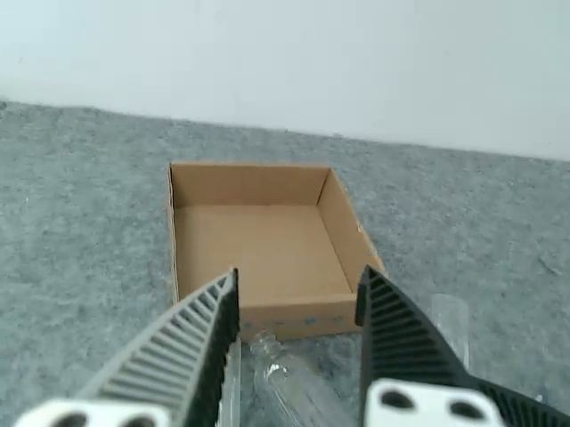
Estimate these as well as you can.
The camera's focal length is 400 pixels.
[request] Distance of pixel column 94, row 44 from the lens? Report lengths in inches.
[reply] 20.5
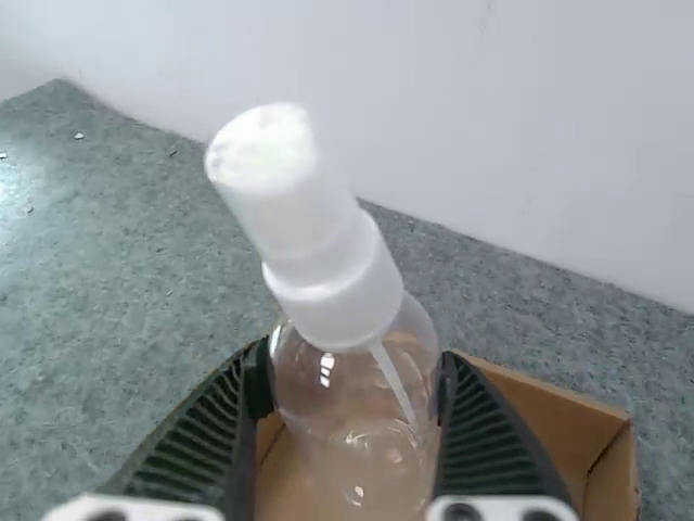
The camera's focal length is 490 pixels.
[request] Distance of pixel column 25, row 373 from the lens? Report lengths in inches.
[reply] 11.8
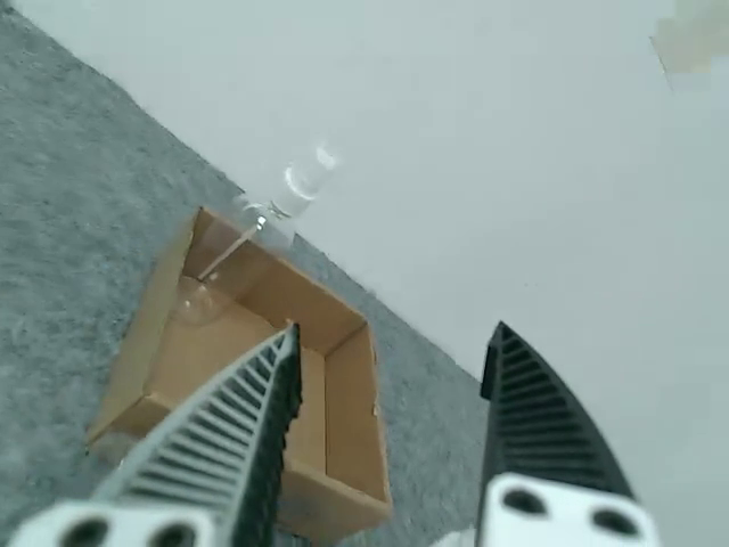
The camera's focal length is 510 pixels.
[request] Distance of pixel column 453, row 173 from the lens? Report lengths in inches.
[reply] 22.0
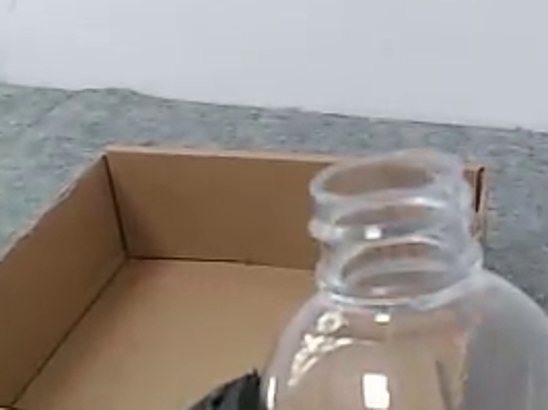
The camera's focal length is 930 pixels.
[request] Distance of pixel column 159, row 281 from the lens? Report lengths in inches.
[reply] 14.7
